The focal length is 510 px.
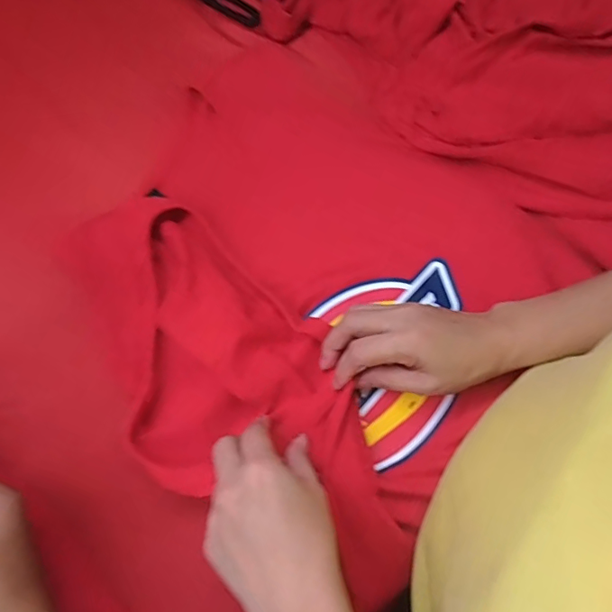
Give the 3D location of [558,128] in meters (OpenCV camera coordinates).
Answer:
(0.210, -0.147, 0.435)

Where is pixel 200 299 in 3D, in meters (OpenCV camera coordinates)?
(-0.084, -0.005, 0.412)

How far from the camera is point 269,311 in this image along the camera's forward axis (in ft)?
1.35

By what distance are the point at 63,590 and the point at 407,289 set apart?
1.113 feet

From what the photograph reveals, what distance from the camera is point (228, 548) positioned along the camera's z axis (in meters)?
0.29

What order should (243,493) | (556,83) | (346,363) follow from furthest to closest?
(556,83) > (346,363) > (243,493)

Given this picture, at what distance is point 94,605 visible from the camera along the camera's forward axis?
0.35 metres

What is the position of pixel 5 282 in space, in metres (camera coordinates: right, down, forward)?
(-0.260, -0.020, 0.448)

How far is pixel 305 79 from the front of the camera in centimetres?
49.2

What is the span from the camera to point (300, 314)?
1.373 ft

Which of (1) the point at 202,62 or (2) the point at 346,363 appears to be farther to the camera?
(1) the point at 202,62

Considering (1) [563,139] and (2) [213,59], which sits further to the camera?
(2) [213,59]

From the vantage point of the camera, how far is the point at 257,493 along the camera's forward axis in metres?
0.29

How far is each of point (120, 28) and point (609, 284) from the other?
51.0cm

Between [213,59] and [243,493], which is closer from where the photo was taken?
[243,493]

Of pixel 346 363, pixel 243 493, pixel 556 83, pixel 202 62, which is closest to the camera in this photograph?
pixel 243 493

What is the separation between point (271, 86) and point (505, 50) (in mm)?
203

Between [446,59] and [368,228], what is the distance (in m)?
0.16

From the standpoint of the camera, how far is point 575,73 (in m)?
0.42

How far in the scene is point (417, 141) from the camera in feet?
1.52

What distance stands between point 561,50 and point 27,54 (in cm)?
49.9

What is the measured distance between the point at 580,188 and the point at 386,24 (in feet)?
0.74

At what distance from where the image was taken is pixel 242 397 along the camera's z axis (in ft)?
1.25
